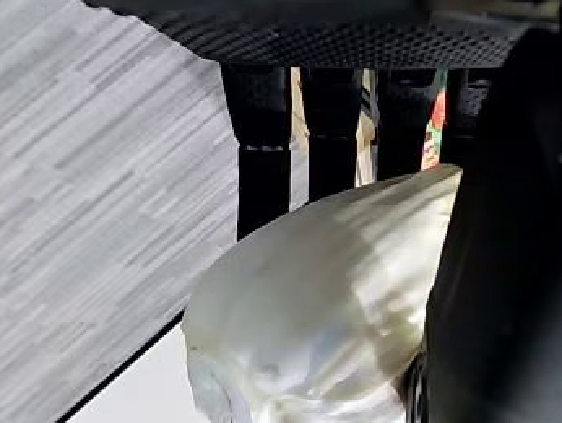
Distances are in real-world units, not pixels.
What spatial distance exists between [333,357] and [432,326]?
32mm

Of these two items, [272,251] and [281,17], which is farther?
[272,251]

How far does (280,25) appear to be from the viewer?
0.236ft

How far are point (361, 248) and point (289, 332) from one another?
0.072 feet

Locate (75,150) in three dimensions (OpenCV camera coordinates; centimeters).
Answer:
(-49.7, -14.9, 134.5)

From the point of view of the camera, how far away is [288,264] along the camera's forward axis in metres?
0.102

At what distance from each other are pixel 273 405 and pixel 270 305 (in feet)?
0.064

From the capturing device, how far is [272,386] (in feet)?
0.320

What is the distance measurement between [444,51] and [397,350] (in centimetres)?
5.6

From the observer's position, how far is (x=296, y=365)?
0.311ft

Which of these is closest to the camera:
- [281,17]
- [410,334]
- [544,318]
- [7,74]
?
[544,318]

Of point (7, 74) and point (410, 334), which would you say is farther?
point (7, 74)

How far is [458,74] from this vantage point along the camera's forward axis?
0.104 m

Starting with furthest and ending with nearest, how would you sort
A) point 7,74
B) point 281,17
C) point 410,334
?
point 7,74
point 410,334
point 281,17

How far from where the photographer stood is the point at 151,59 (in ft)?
4.147

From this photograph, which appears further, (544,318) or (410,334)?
(410,334)

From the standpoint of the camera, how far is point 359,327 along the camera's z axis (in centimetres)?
9.5

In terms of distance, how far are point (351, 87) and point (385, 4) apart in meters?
0.073

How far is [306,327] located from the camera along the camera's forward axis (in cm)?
9.5

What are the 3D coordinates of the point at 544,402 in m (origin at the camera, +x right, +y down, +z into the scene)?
(0.029, 0.021, 0.049)

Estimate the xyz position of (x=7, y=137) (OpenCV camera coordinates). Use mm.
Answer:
(-564, -155, 1169)

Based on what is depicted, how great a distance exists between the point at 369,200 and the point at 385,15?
5.2cm

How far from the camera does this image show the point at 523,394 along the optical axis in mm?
50
